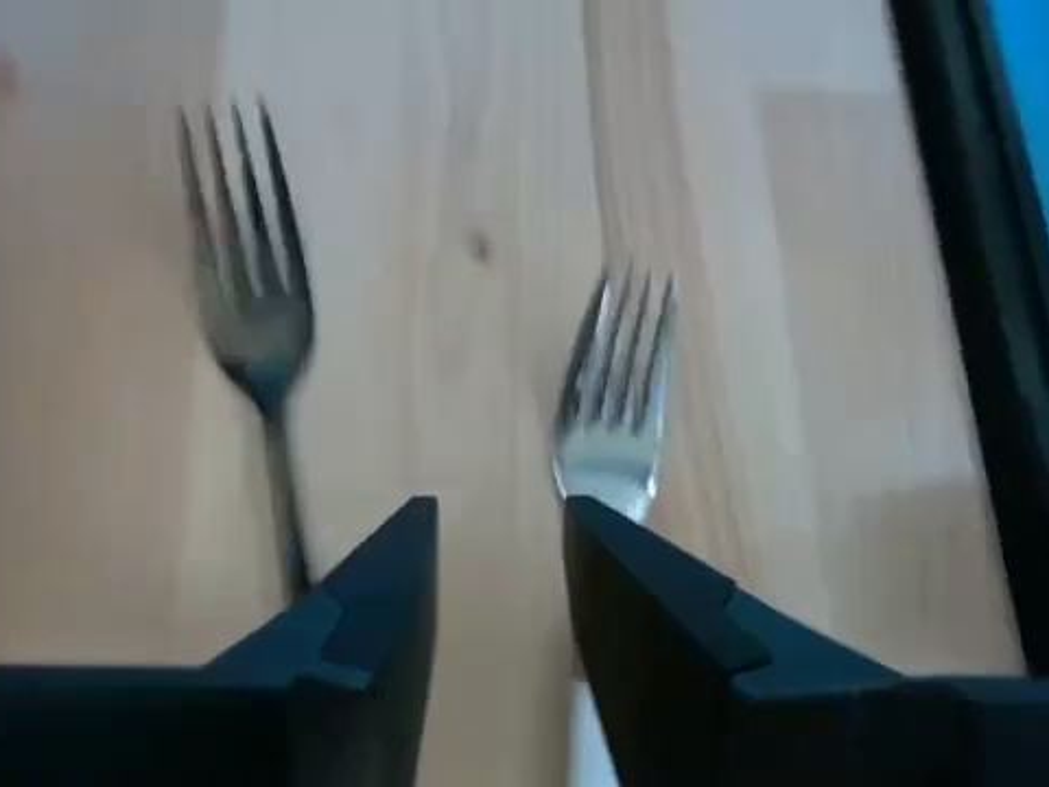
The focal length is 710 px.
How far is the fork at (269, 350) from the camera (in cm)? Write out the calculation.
True span ≈ 2.1 cm
Edges: (216, 359), (311, 344)
Span in pixels = √((311 − 216)² + (359 − 344)²) = 96 px
Distance = focal length × true span ÷ span in pixels = 710 × 2.1 ÷ 96 = 15.5 cm
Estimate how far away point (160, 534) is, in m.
0.142
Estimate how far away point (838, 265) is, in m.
0.176
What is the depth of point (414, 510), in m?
0.099
